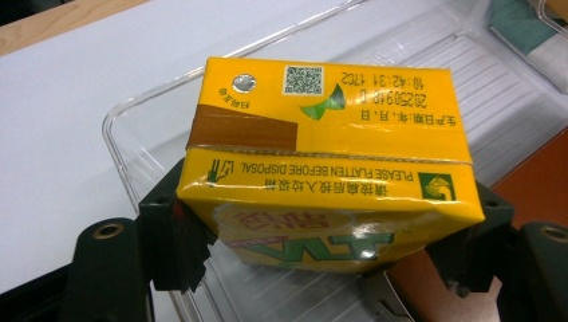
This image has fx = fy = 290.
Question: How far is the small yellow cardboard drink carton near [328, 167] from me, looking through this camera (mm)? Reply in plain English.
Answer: The small yellow cardboard drink carton near [328, 167] appears at a camera distance of 65mm.

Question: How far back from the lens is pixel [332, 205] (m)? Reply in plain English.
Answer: From the lens, pixel [332, 205] is about 0.062m away.

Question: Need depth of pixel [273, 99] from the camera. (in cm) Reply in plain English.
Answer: The distance from the camera to pixel [273, 99] is 7.3cm.

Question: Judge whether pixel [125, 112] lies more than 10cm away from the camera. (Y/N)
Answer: Y

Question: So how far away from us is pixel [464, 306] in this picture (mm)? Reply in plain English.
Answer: The distance from the camera to pixel [464, 306] is 96mm.

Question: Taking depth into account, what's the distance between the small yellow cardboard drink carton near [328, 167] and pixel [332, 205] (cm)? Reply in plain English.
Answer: Straight-line distance, the small yellow cardboard drink carton near [328, 167] to pixel [332, 205]: 0.9cm.

